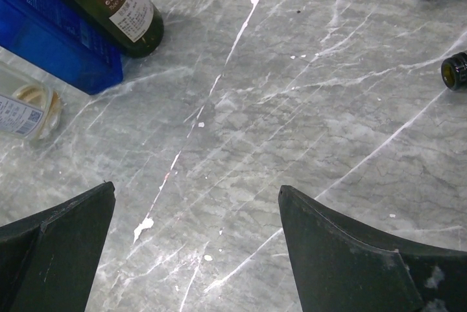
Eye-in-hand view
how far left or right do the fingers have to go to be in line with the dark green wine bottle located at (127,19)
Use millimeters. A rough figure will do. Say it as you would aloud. left: eighty-one millimetres
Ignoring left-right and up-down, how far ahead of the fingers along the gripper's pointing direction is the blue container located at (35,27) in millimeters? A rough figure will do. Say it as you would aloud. one hundred eighty millimetres
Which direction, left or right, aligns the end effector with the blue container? left
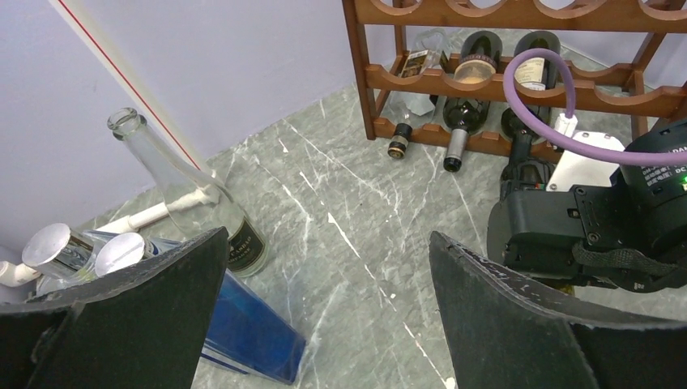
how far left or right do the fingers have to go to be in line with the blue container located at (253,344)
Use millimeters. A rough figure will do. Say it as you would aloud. left: seventy-nine millimetres
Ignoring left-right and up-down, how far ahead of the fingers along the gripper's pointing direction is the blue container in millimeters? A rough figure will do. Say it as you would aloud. nineteen millimetres
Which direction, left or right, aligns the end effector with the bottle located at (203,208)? left
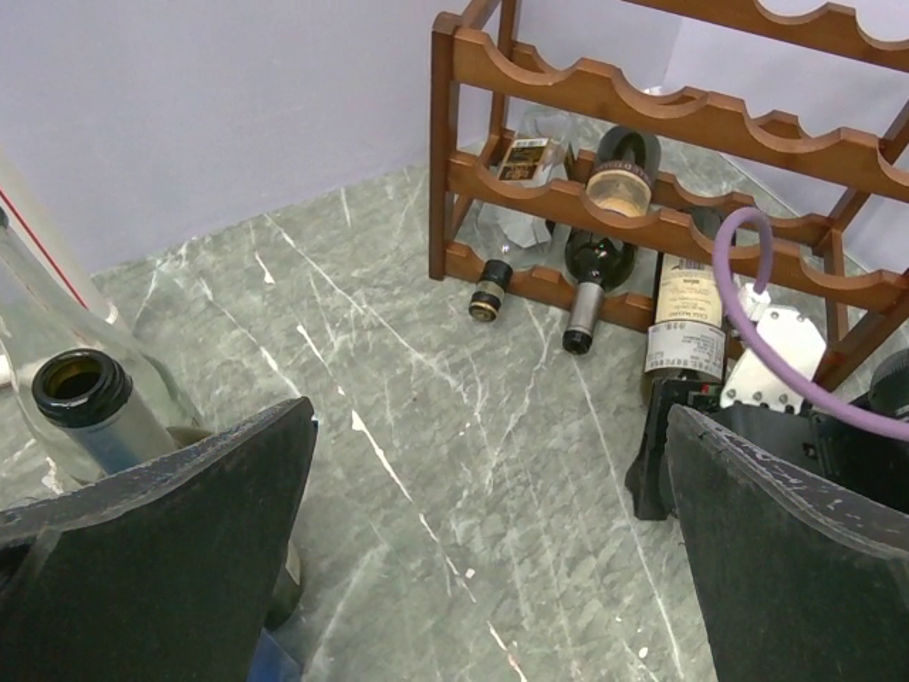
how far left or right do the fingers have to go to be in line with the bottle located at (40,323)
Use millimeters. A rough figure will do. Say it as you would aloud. left: two hundred twenty-six millimetres
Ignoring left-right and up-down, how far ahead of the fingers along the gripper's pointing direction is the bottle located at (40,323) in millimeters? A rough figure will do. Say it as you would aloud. one hundred twelve millimetres
